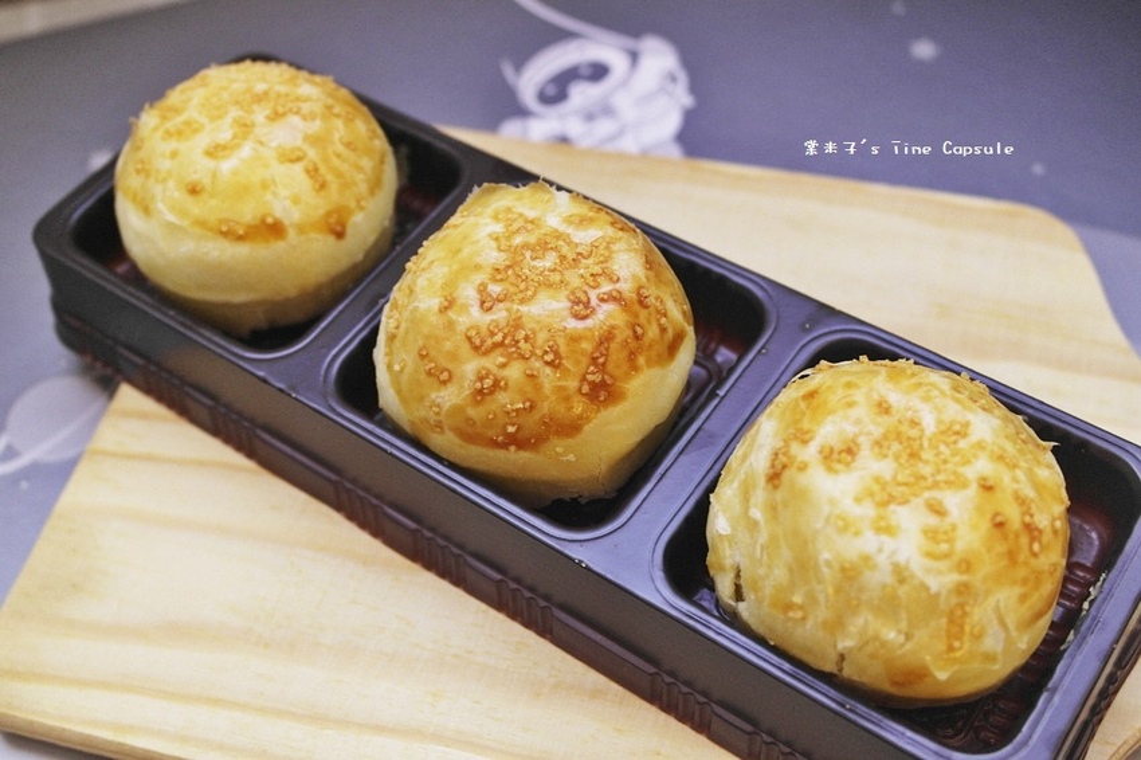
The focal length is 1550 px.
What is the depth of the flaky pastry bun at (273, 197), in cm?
31.2
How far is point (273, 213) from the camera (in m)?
0.291
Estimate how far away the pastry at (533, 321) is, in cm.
27.6
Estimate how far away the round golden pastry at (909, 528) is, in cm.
24.6
